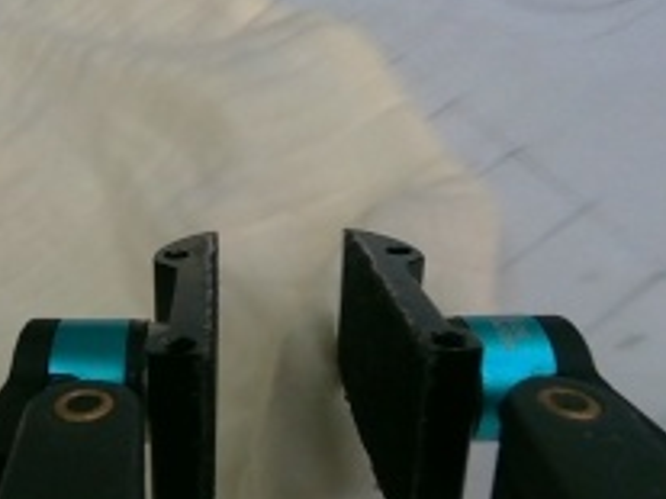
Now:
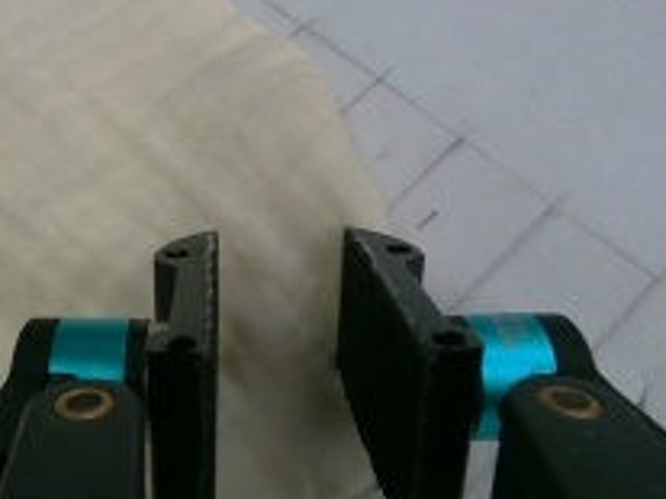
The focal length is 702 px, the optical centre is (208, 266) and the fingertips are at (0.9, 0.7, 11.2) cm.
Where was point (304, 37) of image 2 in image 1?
[511, 162]
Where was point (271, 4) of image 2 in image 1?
[480, 130]
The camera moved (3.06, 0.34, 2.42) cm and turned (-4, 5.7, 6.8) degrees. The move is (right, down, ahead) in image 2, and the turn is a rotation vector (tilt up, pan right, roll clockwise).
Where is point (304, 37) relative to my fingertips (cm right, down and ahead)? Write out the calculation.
Match in image 1: (511, 162)
Lens distortion: small
Without the rotation = (511, 162) rotated by (4, -5.7, -6.8) degrees = (418, 86)
Shift in x = 418 - 304 = 114 px
Pixels from centre = 418 - 208 = 210 px
Depth = (focal length × move right - pixels from centre × move ahead) / shift = (702 × 3.06 - 210 × 2.42) / 114 = (2148.12 - 508.2) / 114 = 1639.92 / 114 = 14.4 cm
Right of the camera = (x - centre x) × depth / focal length = (304 - 208) × 14.4 / 702 = 2.0 cm
Down from the camera = (y - centre y) × depth / focal length = (37 - 266) × 14.4 / 702 = -4.7 cm
From the fingertips = (right, down, depth) - fingertips = (2.0, -4.7, 14.4) - (0.9, 0.7, 11.2) = (1.1, -5.4, 3.2) cm
If I closed now, would that point be between the fingertips? no
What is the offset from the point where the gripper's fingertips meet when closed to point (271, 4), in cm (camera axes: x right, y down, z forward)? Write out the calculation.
Match in image 1: (480, 130)
Lens distortion: small
Without the rotation = (480, 130) rotated by (4, -5.7, -6.8) degrees = (386, 57)
Shift in x = 386 - 271 = 115 px
Pixels from centre = 386 - 208 = 178 px
Depth = (focal length × move right - pixels from centre × move ahead) / shift = (702 × 3.06 - 178 × 2.42) / 115 = (2148.12 - 430.76) / 115 = 1717.36 / 115 = 14.9 cm
Right of the camera = (x - centre x) × depth / focal length = (271 - 208) × 14.9 / 702 = 1.3 cm
Down from the camera = (y - centre y) × depth / focal length = (4 - 266) × 14.9 / 702 = -5.6 cm
From the fingertips = (right, down, depth) - fingertips = (1.3, -5.6, 14.9) - (0.9, 0.7, 11.2) = (0.4, -6.3, 3.7) cm
If I closed now, would that point be between the fingertips? no
